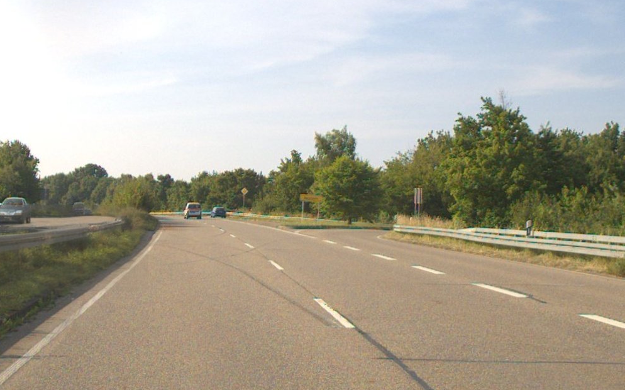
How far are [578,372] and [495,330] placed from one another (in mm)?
3243

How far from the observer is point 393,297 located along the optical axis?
56.4 feet

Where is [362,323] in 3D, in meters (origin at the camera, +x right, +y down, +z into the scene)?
(0.64, 1.59, 13.19)

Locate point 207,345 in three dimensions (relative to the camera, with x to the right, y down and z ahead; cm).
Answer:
(-115, 157, 1101)

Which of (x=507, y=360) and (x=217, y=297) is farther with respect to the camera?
(x=217, y=297)

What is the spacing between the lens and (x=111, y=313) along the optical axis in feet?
46.1

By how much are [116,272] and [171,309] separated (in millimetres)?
8094

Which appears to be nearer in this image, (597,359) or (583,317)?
(597,359)

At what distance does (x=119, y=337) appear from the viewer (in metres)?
11.5

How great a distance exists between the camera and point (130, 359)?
390 inches

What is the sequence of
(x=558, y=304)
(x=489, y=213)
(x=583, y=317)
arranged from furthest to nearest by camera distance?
(x=489, y=213)
(x=558, y=304)
(x=583, y=317)

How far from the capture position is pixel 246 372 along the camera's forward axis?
9.28 metres

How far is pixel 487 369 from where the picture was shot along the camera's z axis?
31.9 ft

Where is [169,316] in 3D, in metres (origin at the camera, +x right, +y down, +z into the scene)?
(-1.96, 1.59, 13.76)

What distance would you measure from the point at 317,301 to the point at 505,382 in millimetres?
7403

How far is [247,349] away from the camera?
1072 cm

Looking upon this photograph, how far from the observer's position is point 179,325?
42.2 feet

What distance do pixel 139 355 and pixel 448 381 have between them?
3.17 m

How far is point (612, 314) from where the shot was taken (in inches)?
586

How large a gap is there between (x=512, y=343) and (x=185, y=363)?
378 cm

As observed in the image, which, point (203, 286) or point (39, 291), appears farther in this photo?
point (203, 286)

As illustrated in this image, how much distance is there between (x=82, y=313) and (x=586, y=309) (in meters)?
7.48

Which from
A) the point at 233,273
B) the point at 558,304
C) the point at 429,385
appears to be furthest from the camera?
the point at 233,273
